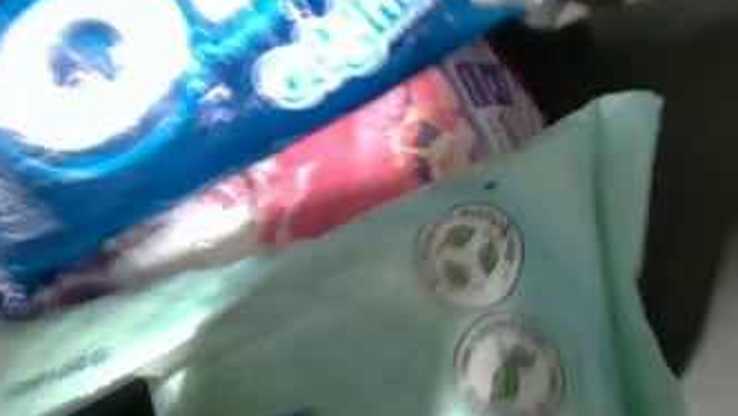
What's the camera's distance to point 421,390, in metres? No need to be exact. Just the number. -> 0.10
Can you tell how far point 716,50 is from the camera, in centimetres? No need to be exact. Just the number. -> 14
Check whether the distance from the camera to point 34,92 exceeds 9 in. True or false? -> false
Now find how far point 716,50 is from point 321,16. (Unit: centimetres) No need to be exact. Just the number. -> 9
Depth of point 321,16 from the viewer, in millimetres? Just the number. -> 104
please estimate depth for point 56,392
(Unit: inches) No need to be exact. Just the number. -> 4
